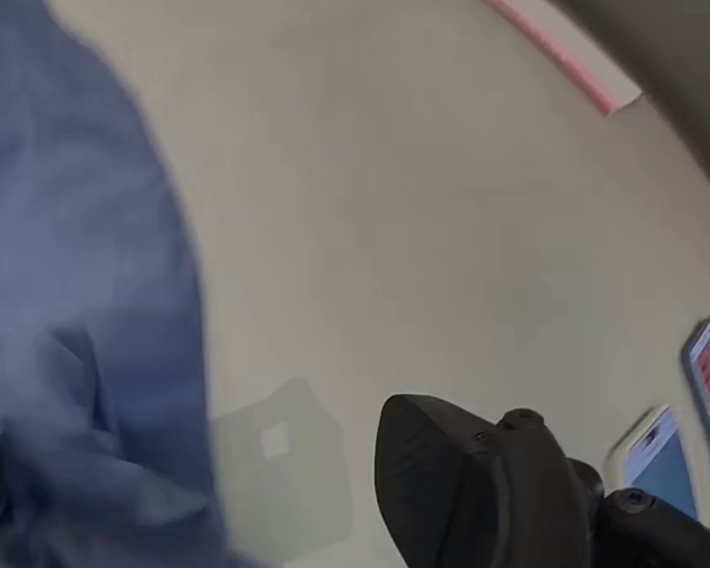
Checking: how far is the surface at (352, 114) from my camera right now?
Close to 264 mm.
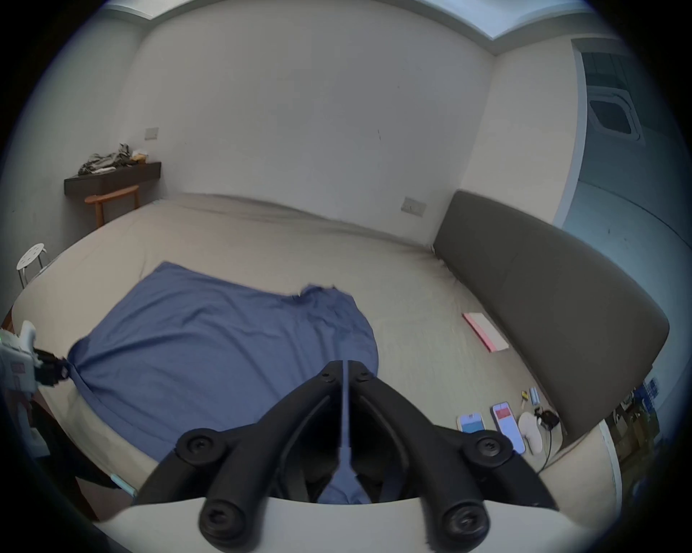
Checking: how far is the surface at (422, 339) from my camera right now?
Close to 563 mm.
